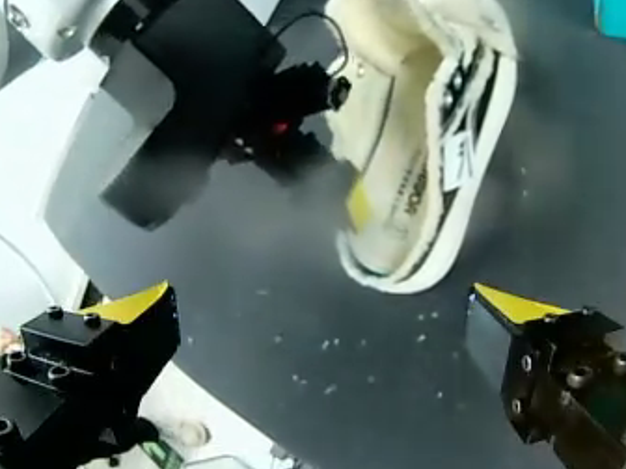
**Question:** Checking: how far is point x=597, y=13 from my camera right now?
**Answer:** The camera is 21.9 cm from point x=597, y=13.

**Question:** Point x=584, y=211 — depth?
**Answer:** It's 22.6 cm away.

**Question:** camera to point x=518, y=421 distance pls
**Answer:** It's 7.4 cm away.

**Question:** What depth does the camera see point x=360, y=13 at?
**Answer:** The camera is 21.4 cm from point x=360, y=13.

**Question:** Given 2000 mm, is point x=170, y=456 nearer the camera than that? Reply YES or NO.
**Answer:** YES

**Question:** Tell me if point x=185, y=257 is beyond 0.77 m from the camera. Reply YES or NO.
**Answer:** NO

